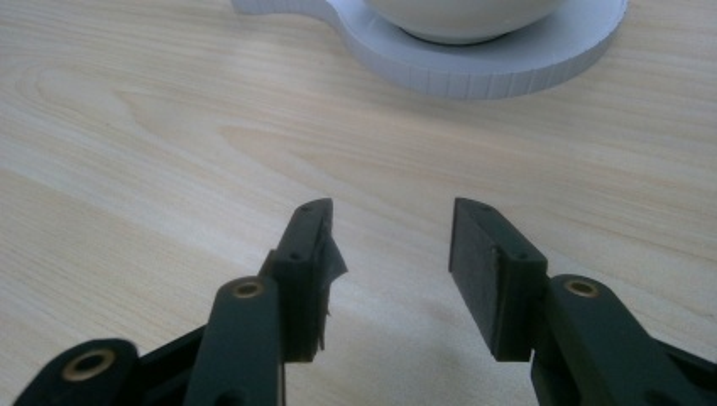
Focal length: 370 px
Query: Quick one: depth of the point at column 227, row 271?
A) 0.105 m
B) 0.154 m
C) 0.224 m
Result: B)
Query: Camera-to-point at column 577, row 256 range?
A) 0.478 m
B) 0.259 m
C) 0.140 m
D) 0.075 m
Result: C)
Query: Let me know the depth of the point at column 93, row 198.
A) 0.125 m
B) 0.184 m
Result: B)
